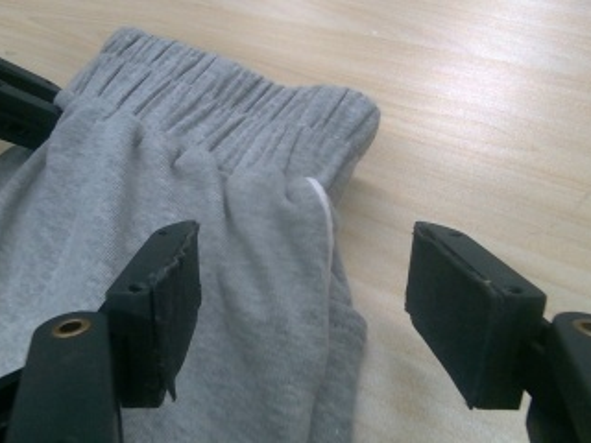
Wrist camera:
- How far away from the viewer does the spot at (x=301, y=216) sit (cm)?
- Approximately 12.5cm
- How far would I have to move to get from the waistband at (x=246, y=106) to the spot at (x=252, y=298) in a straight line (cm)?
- Approximately 9.8cm
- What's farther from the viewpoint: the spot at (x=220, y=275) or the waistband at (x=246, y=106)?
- The waistband at (x=246, y=106)
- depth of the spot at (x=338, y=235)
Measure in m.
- Approximately 0.156m
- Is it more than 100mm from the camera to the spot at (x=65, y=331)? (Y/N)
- N
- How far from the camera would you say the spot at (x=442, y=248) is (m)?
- Approximately 0.087m
